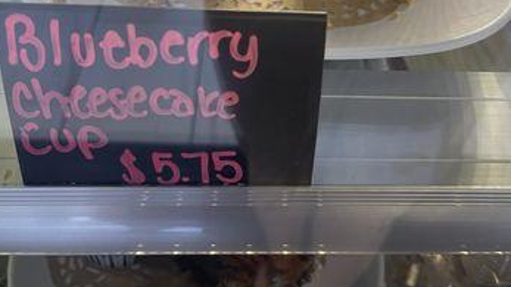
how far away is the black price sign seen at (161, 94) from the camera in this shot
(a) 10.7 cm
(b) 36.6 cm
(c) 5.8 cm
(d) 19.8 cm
(b)

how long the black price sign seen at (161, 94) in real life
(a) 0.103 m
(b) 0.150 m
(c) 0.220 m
(a)

